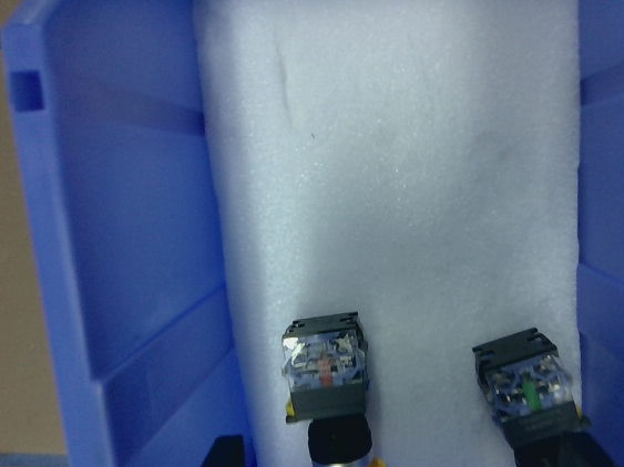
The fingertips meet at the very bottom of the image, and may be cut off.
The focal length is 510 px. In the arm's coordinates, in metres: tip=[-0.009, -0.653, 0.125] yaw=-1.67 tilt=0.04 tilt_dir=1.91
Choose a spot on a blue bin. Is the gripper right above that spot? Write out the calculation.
Blue bin: pixel (102, 71)
Going straight down, the gripper lands at: (390, 357)
Offset right in the image ≈ -0.093 m
Offset up in the image ≈ 0.119 m
Image right, in the arm's axes = (cos(yaw), sin(yaw)) = (cos(-1.67), sin(-1.67)) = (-0.099, -0.995)
Image up, in the arm's axes = (-sin(yaw), cos(yaw)) = (0.995, -0.099)
Move = offset right · image right + offset up · image up = -0.093 · (-0.099, -0.995) + 0.119 · (0.995, -0.099) = (0.128, 0.081) m
New position = tip + move = (-0.009, -0.653) + (0.128, 0.081) = (0.119, -0.572) m
Length of the move = √(0.128² + 0.081²) = 0.151 m
Lined up (within 0.02 m)? 0.151 ≥ 0.02, so no
